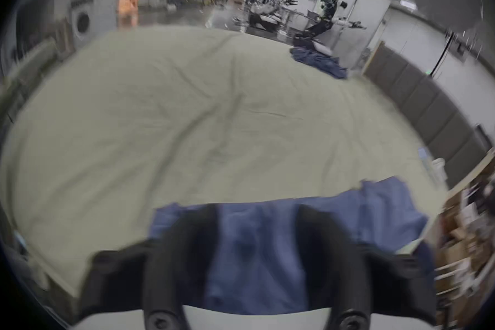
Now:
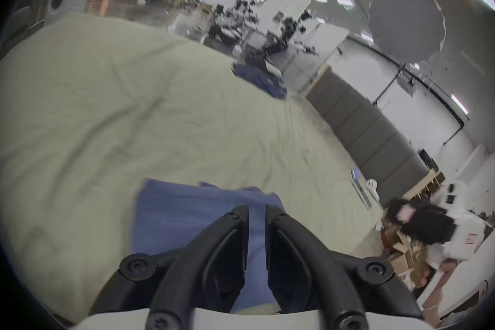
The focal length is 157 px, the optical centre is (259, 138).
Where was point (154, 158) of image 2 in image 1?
[253, 155]
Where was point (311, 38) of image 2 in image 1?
[353, 12]
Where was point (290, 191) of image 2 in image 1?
[374, 175]
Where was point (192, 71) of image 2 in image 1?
[257, 62]
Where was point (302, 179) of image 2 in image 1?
[381, 162]
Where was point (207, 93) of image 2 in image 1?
[280, 82]
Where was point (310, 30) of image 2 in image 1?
[351, 4]
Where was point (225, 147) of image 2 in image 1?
[314, 135]
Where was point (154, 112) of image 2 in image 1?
[238, 108]
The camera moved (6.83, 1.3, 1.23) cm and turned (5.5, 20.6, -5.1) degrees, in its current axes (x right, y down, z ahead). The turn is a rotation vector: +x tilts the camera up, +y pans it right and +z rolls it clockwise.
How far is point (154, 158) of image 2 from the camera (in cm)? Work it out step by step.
In image 1: (253, 155)
Lens distortion: too large to triangulate
Depth by eye ≈ 21.7 cm
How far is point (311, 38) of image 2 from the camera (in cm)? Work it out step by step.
In image 1: (353, 12)
Lens distortion: too large to triangulate
Depth by eye ≈ 296.8 cm
